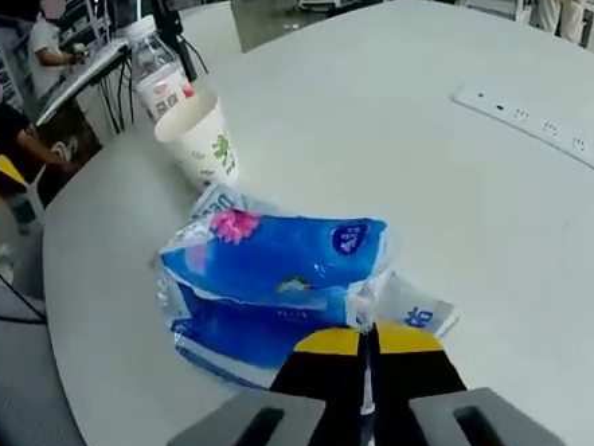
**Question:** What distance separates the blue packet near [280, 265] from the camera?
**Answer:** 6.2 inches.

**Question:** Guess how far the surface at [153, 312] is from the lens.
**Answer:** 8.5 inches.

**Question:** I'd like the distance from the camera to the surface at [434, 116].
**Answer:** 10.8 inches.

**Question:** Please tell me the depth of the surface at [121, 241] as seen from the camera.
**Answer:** 10.9 inches.

